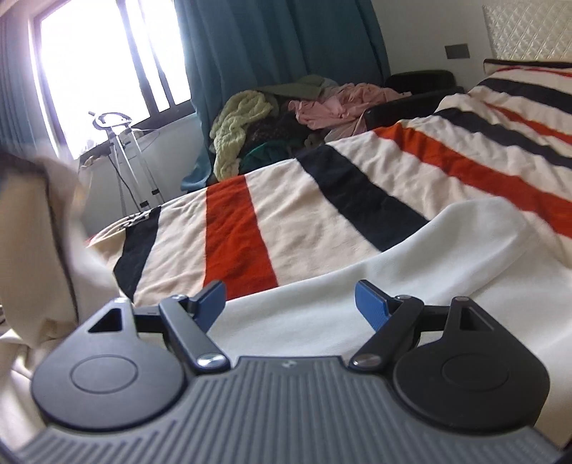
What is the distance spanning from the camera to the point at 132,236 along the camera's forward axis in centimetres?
50.7

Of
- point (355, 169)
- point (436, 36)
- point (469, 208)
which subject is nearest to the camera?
point (469, 208)

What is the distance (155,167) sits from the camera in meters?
1.513

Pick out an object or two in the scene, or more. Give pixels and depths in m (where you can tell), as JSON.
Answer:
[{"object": "blanket", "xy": [322, 200], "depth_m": 0.423}, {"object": "bright window", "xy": [93, 64]}, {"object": "metal stand", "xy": [122, 143]}]

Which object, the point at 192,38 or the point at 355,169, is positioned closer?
the point at 355,169

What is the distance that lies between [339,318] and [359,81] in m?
1.865

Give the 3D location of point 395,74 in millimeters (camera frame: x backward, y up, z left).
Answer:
(-1571, 1046, -732)

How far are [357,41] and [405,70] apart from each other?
398 mm

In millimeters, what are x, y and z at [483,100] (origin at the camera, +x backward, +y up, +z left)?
(-611, 387, -605)

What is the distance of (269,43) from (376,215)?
1.539 metres

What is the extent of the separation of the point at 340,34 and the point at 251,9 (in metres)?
0.632

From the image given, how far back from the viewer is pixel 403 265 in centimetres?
22.8

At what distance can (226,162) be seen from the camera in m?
1.222

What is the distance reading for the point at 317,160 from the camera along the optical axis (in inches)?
21.29

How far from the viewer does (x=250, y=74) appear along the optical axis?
4.699ft

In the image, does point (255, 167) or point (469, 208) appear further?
point (255, 167)

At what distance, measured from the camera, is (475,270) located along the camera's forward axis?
18.6 centimetres

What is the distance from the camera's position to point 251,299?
0.240 metres
